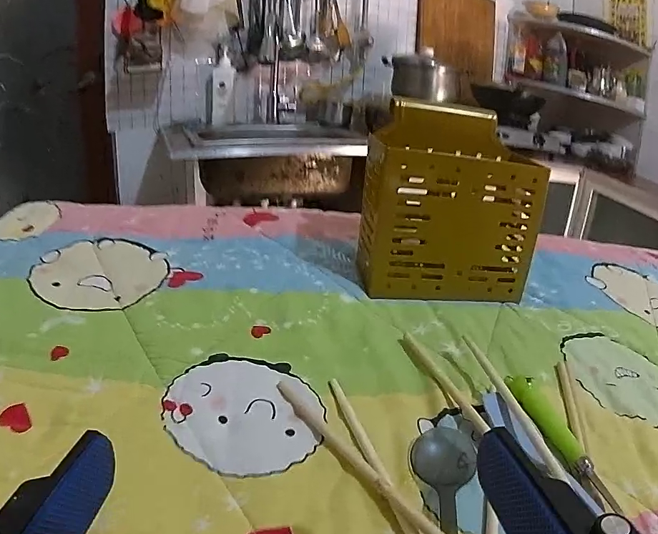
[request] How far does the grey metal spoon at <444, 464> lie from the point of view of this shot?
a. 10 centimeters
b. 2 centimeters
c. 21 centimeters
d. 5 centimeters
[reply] c. 21 centimeters
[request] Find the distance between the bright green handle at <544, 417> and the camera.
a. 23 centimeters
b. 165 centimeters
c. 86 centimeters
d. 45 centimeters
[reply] a. 23 centimeters
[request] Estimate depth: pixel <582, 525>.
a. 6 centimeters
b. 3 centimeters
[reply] a. 6 centimeters
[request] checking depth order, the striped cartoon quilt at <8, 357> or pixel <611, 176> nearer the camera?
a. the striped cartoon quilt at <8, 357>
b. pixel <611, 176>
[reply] a. the striped cartoon quilt at <8, 357>
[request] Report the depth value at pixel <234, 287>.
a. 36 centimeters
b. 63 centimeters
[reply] a. 36 centimeters
